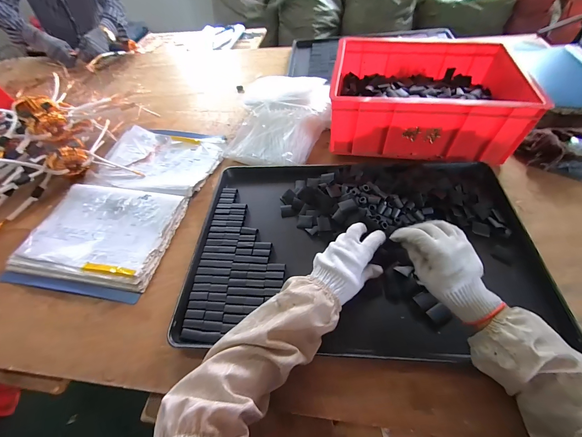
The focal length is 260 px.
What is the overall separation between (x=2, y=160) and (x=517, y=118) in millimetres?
1094

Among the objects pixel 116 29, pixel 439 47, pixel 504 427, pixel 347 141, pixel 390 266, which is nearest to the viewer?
pixel 504 427

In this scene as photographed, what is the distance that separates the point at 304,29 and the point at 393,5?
671 millimetres

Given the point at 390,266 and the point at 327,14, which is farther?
the point at 327,14

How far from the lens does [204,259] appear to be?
19.63 inches

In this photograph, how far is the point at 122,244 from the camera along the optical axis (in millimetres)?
540

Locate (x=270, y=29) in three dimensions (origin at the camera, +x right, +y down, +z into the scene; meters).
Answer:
(-0.172, -1.568, 2.176)

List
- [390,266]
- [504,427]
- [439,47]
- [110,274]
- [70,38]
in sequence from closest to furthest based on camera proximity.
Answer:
[504,427] < [390,266] < [110,274] < [439,47] < [70,38]

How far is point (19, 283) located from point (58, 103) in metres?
0.529

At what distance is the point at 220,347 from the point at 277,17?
2.677m

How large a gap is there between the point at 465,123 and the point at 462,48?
0.302 m

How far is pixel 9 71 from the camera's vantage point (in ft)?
3.892

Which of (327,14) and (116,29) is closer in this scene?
(116,29)

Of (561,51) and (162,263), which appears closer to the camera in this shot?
(162,263)

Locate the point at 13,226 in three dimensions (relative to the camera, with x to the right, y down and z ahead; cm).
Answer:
(-66.2, 2.0, 63.9)

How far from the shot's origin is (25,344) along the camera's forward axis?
1.504ft

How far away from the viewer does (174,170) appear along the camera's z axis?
68.2 centimetres

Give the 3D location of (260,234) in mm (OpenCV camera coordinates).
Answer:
(-63, 33, 536)

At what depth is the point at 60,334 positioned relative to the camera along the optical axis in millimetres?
458

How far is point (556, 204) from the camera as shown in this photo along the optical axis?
0.503 m

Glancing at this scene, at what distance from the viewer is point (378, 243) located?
428mm

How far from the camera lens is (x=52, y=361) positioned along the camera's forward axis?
0.435 meters

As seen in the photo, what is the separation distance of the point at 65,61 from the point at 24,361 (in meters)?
1.195
